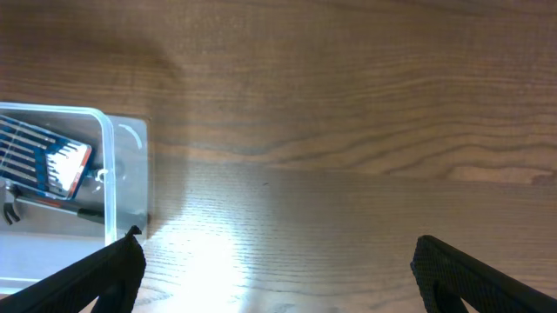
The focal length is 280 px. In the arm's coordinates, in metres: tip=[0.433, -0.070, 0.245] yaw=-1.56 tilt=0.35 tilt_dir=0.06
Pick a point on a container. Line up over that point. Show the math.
Container: pixel (53, 238)
Where the gripper would land: (281, 166)
Offset right in the picture ≈ -0.303 m
Offset up in the picture ≈ -0.100 m
Picture right, in the arm's axes = (cos(yaw), sin(yaw)) = (cos(-1.56), sin(-1.56)) = (0.011, -1.000)
Picture up, in the arm's axes = (-sin(yaw), cos(yaw)) = (1.000, 0.011)
Move = offset right × picture right + offset up × picture up = -0.303 × (0.011, -1.000) + (-0.100) × (1.000, 0.011) = (-0.103, 0.302) m
New position = tip + move = (0.433, -0.070) + (-0.103, 0.302) = (0.330, 0.232) m
Distance to move = √((-0.103)² + 0.302²) = 0.319 m
Lined up before the move (within 0.02 m)? 0.319 ≥ 0.02, so no
